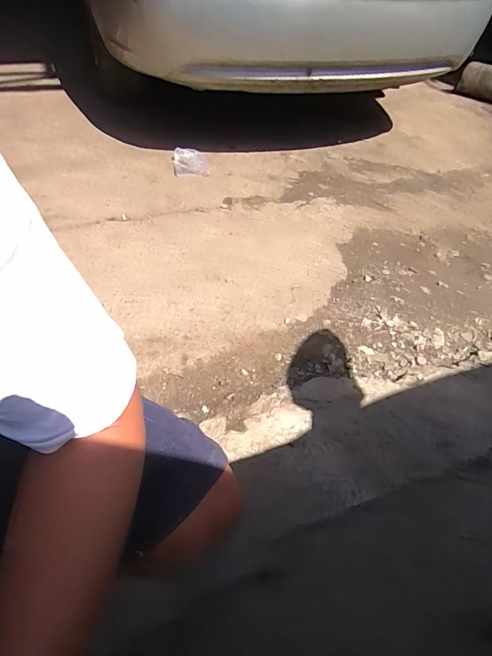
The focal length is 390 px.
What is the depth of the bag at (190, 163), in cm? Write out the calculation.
Opposite edges: (171, 161), (207, 161)
True size ≈ 14.2 cm
Size in pixels = 207 - 171 = 36 px
Depth = focal length · true size / size in pixels = 390 · 14.2 / 36 = 153.8 cm
